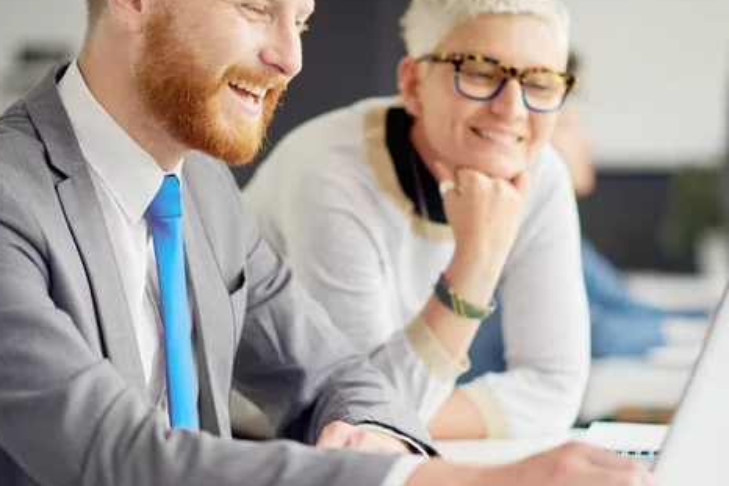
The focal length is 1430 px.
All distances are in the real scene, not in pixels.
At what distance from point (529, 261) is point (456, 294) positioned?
29 cm

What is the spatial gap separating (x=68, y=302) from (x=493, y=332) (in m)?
1.31

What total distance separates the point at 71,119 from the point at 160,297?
23cm

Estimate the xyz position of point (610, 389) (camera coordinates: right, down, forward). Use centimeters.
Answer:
(55, 33, 319)

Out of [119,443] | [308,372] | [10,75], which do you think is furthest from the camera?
[10,75]

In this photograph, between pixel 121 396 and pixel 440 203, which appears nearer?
pixel 121 396

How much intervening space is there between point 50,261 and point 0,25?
20.6ft

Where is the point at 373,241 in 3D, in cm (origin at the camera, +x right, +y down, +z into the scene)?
(1, 0, 228)

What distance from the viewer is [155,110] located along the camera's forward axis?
1661 millimetres

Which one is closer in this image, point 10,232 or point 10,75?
point 10,232

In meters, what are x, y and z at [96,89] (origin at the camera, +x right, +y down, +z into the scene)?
(-0.31, -0.18, 1.68)

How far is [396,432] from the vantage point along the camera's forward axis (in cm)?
173

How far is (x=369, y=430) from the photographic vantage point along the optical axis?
1719mm

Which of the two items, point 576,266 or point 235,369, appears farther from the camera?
point 576,266

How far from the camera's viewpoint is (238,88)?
170 centimetres

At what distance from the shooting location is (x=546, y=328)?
7.53 ft

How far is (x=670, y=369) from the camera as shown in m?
3.29

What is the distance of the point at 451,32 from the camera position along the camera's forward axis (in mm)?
2251

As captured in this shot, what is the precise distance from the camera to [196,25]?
166cm

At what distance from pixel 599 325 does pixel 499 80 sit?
1.61 metres

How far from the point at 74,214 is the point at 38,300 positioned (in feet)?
0.58

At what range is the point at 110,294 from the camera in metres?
1.53

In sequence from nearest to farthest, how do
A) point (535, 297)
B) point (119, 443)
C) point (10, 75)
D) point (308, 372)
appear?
point (119, 443) → point (308, 372) → point (535, 297) → point (10, 75)
